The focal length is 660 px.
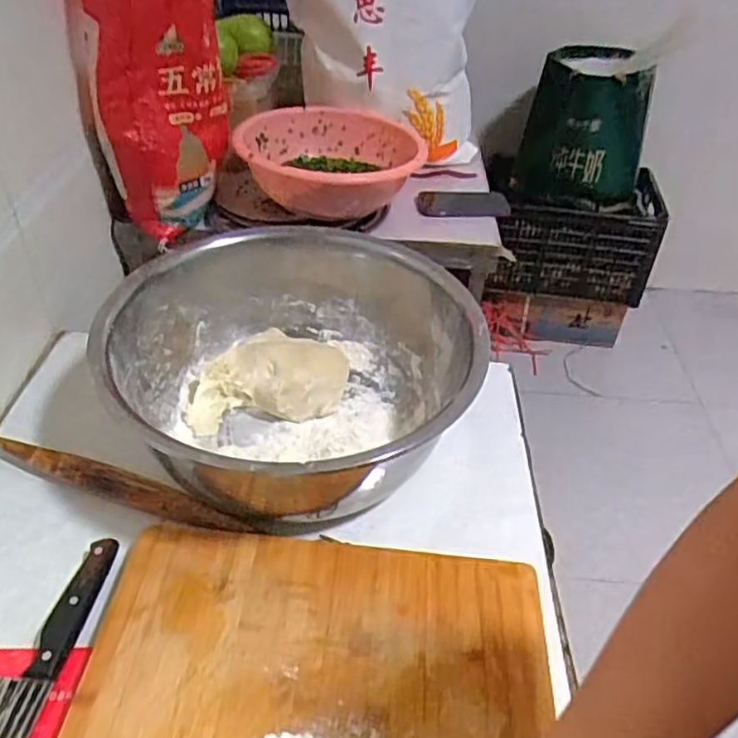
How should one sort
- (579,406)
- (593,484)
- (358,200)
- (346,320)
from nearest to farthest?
(346,320) < (358,200) < (593,484) < (579,406)

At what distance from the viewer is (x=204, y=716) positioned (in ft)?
1.625

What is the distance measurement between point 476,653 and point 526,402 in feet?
4.418

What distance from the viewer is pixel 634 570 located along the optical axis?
146.1cm

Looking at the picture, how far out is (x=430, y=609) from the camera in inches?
22.64

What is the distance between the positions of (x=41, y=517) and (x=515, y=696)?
1.538 feet

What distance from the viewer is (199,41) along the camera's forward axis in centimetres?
91.6

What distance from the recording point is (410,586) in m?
0.591

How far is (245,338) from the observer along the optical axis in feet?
2.697

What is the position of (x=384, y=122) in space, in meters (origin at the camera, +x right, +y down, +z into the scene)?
(0.027, -0.431, 1.149)

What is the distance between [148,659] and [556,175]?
1.650 metres

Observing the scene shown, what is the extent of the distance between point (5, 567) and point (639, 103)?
5.562 feet

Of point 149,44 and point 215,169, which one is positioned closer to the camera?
point 149,44

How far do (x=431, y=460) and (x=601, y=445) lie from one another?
1.137m

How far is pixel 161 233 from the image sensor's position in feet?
3.360

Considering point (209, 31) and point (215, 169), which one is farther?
point (215, 169)

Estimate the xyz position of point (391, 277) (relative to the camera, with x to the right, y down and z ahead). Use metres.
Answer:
(0.030, -0.121, 0.867)

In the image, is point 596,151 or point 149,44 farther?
point 596,151

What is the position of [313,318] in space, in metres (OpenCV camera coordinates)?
(-0.074, -0.068, 0.879)

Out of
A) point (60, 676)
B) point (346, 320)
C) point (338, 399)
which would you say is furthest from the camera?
point (346, 320)

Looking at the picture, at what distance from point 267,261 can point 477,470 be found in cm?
37.0

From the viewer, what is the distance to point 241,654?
21.06 inches

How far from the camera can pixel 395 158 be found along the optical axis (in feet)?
3.747
